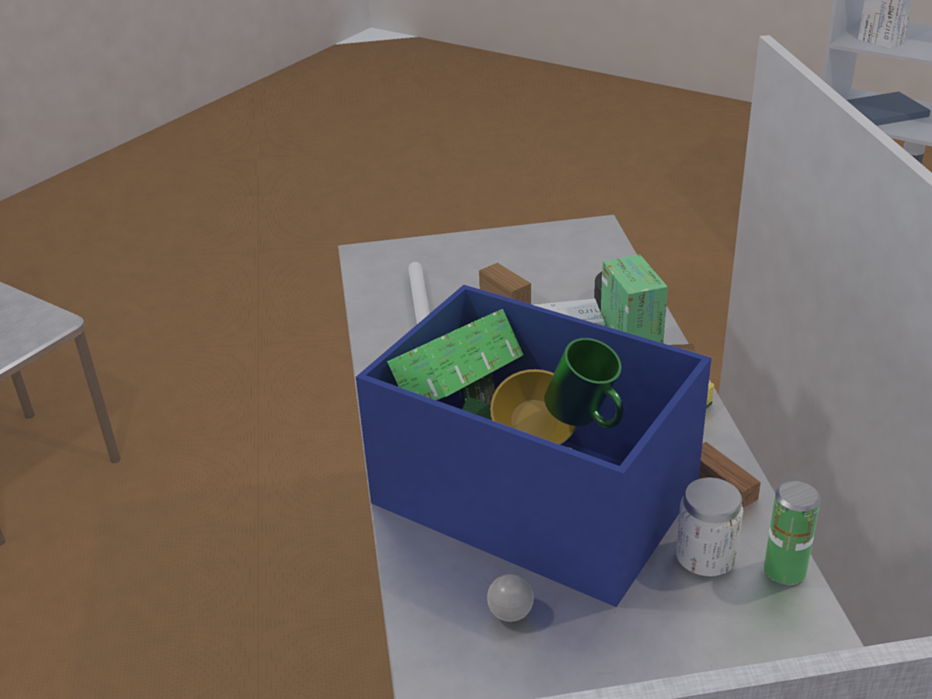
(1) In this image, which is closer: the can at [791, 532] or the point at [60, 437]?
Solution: The can at [791, 532].
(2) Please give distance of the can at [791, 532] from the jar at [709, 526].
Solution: Approximately 0.10 m.
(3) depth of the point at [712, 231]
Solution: Approximately 3.98 m.
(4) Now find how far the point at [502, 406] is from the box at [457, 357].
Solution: Approximately 0.09 m.
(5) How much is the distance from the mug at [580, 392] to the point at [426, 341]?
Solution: Approximately 0.26 m.
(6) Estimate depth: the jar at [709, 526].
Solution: Approximately 1.35 m.
